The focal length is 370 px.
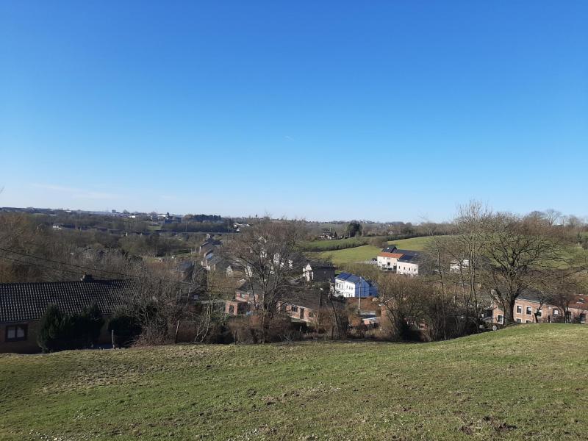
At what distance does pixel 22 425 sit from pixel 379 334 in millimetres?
24737

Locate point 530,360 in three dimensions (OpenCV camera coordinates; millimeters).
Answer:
(7523, 4458, 11875)

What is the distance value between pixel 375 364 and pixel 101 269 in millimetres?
40614

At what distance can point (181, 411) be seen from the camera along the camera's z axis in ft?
33.0

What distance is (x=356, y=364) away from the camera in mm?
14102

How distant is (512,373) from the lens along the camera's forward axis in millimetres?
10531

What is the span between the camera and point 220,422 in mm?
8844

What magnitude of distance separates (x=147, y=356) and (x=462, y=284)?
25591 mm

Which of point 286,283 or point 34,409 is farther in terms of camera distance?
point 286,283

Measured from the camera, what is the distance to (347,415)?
27.1 feet

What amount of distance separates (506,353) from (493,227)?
18.0m

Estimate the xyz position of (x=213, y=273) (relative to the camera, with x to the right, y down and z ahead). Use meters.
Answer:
(-9.81, 6.41, 45.47)

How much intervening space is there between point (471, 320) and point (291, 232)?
52.8 feet

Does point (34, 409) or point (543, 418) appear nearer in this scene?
point (543, 418)

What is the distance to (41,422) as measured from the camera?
1011 centimetres

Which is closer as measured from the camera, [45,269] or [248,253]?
[248,253]

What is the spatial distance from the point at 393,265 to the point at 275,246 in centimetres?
5389

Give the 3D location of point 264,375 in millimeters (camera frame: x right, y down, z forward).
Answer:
(-1053, 5640, 13531)

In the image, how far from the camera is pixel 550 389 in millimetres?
8703

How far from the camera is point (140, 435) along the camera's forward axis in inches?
338

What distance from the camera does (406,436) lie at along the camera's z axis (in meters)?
6.73

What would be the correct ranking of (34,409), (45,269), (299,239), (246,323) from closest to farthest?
(34,409) < (246,323) < (299,239) < (45,269)

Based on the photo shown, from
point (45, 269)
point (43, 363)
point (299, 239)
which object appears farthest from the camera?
point (45, 269)
